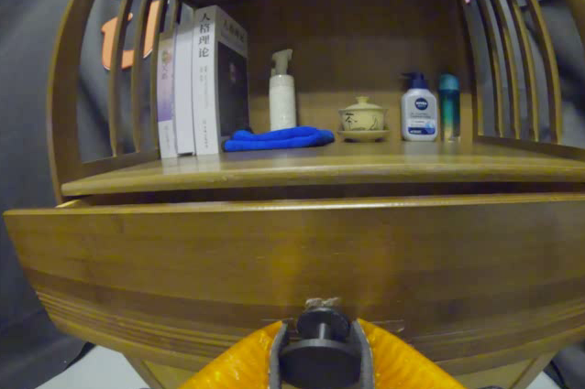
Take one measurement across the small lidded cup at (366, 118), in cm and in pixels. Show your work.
Real size ≈ 7.3 cm
Edges: (339, 118), (385, 118)
Apparent size = 385 - 339 = 46 px
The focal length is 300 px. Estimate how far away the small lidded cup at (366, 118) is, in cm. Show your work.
Distance from the camera = focal length · real size / apparent size = 300 · 7.3 / 46 = 47.6 cm
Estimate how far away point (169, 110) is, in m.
0.359
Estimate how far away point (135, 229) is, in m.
0.157
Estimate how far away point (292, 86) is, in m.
0.478
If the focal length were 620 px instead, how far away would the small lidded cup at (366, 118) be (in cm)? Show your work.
Distance from the camera = focal length · real size / apparent size = 620 · 7.3 / 46 = 98.4 cm
